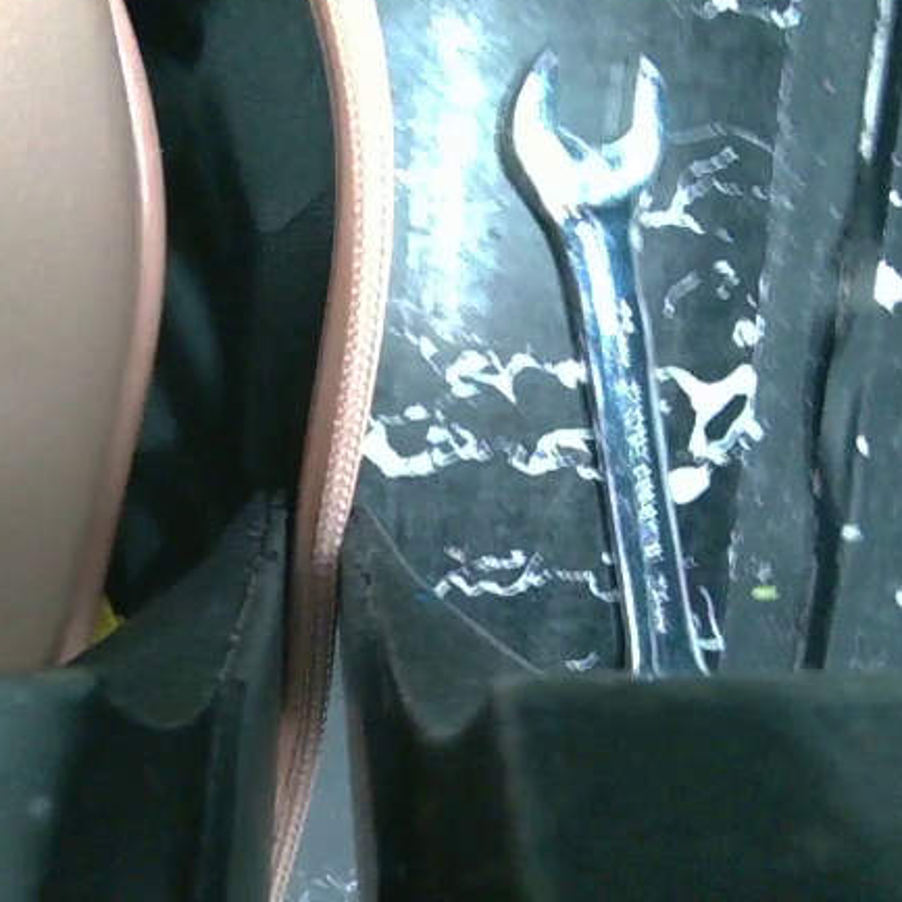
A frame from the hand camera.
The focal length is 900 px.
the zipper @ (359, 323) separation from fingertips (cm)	4
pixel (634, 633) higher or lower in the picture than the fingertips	lower
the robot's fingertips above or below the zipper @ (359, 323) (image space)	below
